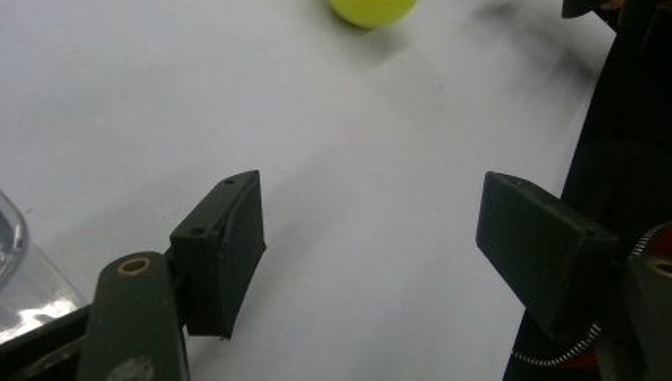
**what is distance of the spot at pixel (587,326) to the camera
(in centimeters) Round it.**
Approximately 7 centimeters.

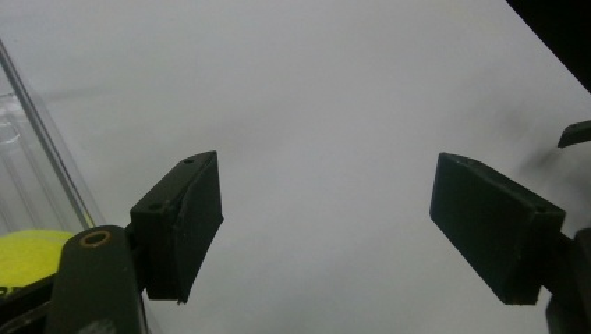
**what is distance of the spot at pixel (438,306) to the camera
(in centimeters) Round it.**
Approximately 23 centimeters.

